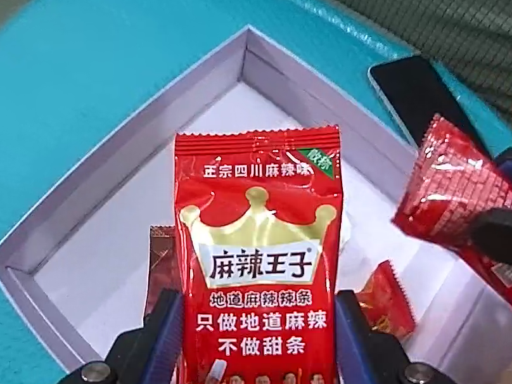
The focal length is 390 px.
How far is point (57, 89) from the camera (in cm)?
28.5
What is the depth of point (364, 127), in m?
0.245
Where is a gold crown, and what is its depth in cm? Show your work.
Location: (258, 227)
Edge pixels: (255, 186), (261, 246)
Size in pixels = √((261 - 255)² + (246 - 186)²) = 60 px
True size ≈ 1.9 cm
Depth = focal length · true size / size in pixels = 390 · 1.9 / 60 = 12.3 cm
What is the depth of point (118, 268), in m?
0.236
